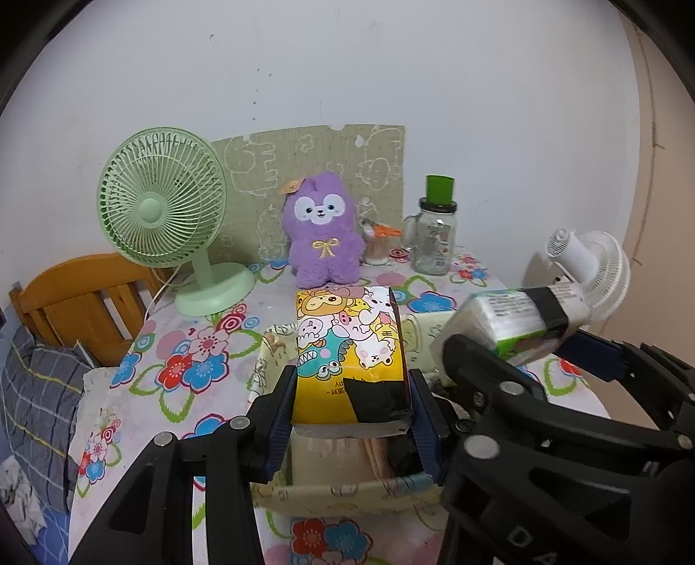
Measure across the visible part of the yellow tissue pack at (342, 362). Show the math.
Actual size ~ 4.4 cm
Opposite edges: (297, 362), (404, 362)
Apparent size = 404 - 297 = 107 px
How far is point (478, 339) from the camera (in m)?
0.092
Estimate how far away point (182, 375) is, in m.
0.310
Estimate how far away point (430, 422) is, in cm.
7.3
